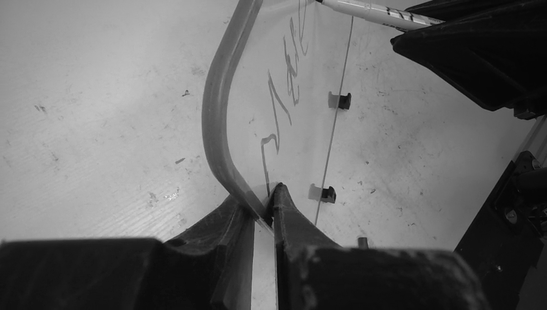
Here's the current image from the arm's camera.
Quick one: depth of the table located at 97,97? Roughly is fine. 32 centimeters
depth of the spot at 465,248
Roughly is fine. 44 centimeters
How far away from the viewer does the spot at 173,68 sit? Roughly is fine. 37 centimeters
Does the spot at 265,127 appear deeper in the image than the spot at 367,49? No
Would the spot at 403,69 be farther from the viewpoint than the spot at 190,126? Yes
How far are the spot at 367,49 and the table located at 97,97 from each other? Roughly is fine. 45 centimeters
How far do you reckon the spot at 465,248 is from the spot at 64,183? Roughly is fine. 56 centimeters
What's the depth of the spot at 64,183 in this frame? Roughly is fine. 29 centimeters
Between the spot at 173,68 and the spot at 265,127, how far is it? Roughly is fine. 30 centimeters
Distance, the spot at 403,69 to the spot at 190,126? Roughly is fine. 42 centimeters
